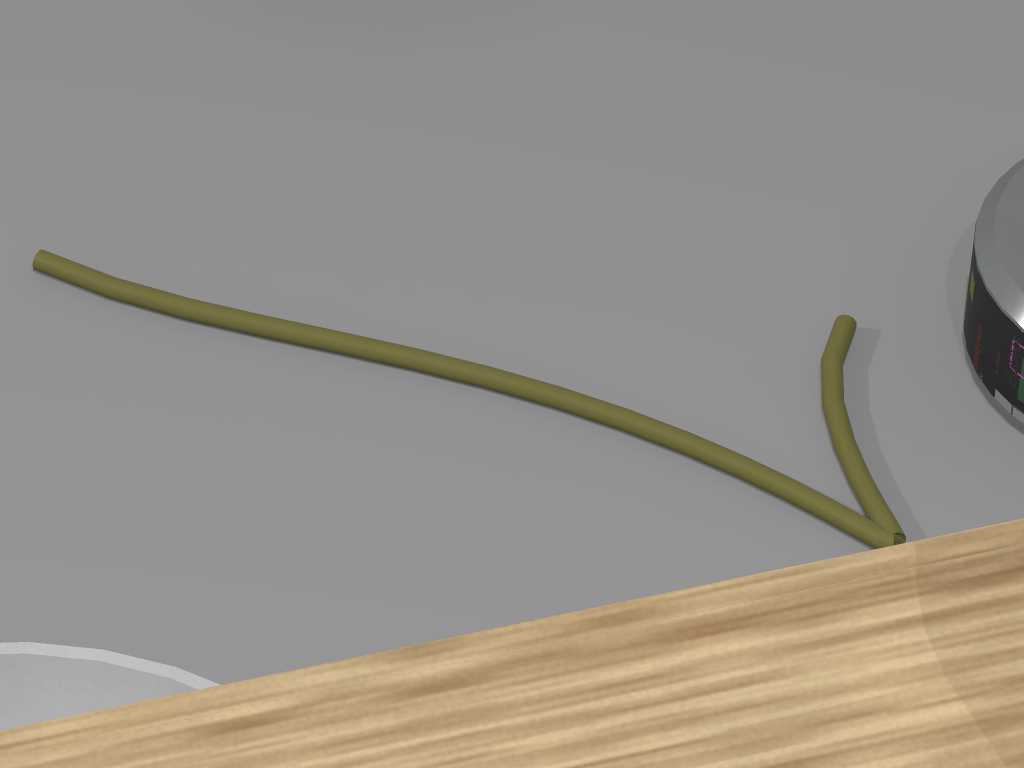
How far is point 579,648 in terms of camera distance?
19.00 inches

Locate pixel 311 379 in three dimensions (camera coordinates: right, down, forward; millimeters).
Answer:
(-45, -1, 938)

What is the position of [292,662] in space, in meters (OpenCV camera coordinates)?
(-0.046, 0.058, 0.877)

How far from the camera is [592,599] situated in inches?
35.08

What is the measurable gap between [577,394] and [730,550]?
5.4 centimetres

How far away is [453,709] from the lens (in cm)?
47.5

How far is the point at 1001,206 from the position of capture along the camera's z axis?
0.931 m

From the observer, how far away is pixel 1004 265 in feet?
3.008

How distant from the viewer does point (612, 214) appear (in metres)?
0.980

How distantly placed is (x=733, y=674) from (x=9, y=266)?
1.666 ft

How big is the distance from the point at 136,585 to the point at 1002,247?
20.3 centimetres

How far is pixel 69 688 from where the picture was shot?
0.806m

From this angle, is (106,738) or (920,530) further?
(920,530)

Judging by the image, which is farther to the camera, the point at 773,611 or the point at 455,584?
the point at 455,584

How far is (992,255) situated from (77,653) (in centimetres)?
23.6

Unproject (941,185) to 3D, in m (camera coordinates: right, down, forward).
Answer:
(0.101, -0.047, 0.989)

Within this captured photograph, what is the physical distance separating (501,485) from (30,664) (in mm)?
146

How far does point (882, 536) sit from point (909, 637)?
41.6 centimetres

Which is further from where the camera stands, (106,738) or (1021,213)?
(1021,213)

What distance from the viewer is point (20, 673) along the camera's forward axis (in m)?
0.805

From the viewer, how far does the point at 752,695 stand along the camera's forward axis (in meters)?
0.478
